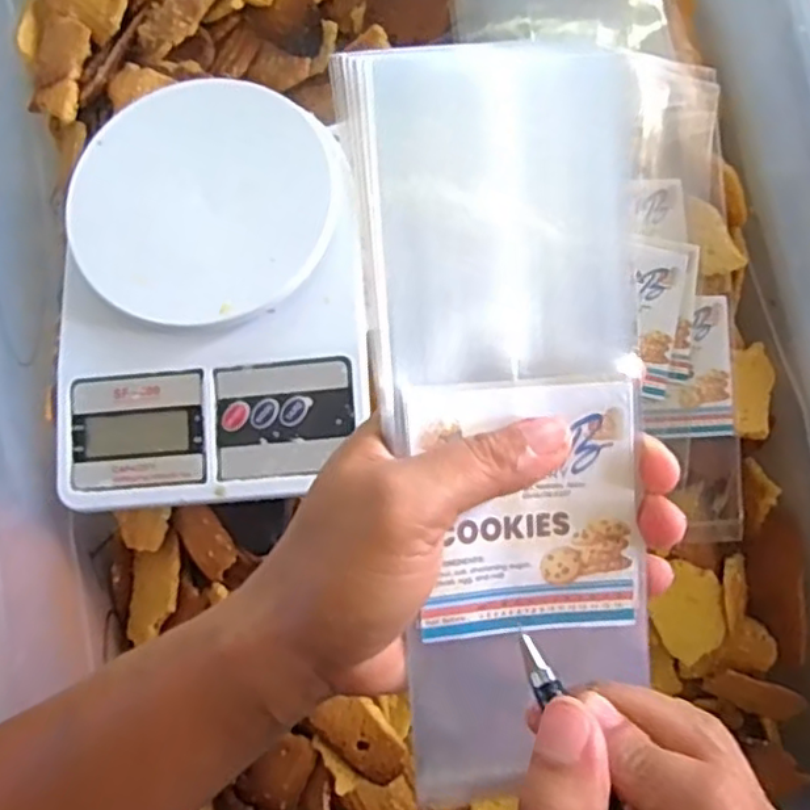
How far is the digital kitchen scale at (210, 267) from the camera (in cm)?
39.2
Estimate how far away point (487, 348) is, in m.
0.24
